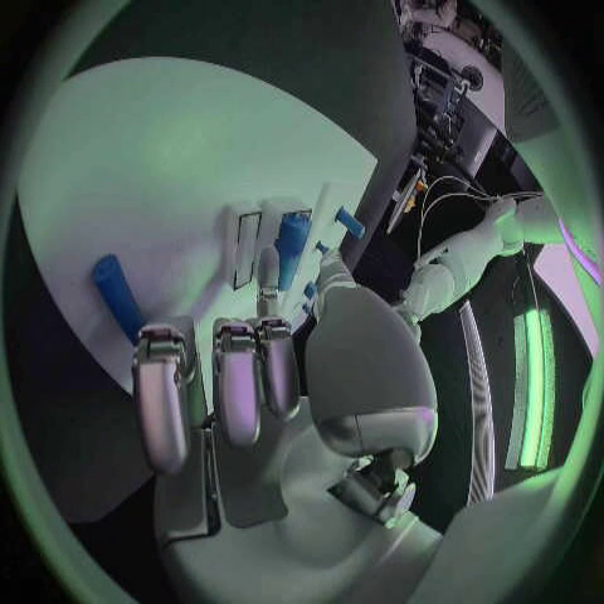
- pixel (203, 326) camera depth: 0.14 metres
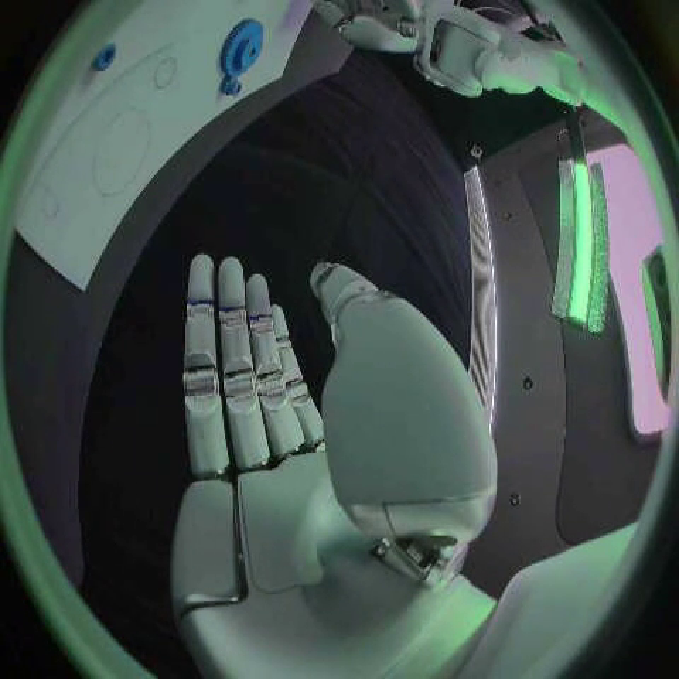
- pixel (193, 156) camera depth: 0.16 metres
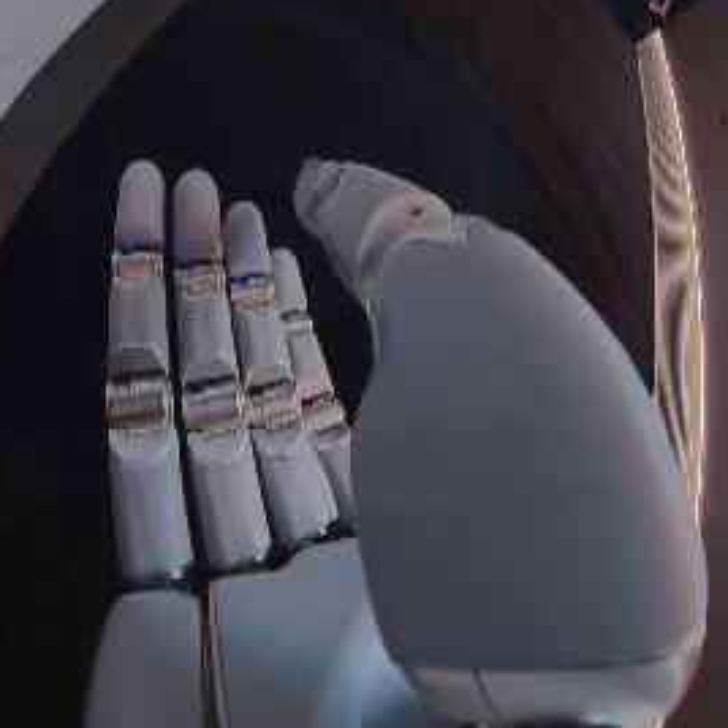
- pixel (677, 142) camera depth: 1.52 metres
